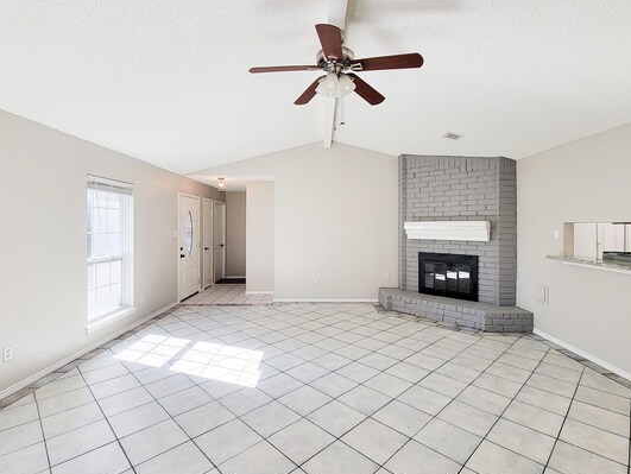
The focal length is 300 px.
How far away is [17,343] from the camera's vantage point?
2.63m

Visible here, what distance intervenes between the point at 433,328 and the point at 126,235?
437 centimetres

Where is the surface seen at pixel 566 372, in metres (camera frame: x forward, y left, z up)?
(2.89, -2.42, -1.30)

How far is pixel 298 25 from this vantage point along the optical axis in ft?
6.85

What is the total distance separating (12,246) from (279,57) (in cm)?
271

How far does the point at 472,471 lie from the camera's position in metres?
1.75

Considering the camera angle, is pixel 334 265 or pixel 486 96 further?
pixel 334 265

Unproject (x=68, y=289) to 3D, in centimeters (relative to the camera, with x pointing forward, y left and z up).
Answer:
(313, 251, -52)

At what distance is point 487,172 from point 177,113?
13.8 ft

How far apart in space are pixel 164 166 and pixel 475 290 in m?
5.24

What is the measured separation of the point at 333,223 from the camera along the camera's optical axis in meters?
5.52

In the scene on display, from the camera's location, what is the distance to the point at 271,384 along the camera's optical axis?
2.73 meters

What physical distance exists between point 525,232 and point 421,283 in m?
1.75

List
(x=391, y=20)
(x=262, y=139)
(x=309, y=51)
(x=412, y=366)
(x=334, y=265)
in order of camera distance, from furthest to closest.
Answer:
(x=334, y=265) → (x=262, y=139) → (x=412, y=366) → (x=309, y=51) → (x=391, y=20)

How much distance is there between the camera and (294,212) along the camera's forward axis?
553cm

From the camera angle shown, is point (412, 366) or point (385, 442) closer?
point (385, 442)

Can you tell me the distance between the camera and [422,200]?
16.7ft

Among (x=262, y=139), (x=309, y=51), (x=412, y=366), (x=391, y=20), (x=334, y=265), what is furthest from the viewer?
(x=334, y=265)

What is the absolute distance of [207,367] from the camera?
3067mm

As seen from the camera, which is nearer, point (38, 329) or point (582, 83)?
point (582, 83)

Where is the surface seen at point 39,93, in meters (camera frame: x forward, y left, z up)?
(2.34, 2.14, 1.12)

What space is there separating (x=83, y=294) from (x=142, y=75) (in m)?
2.42

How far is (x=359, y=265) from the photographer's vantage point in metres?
5.54
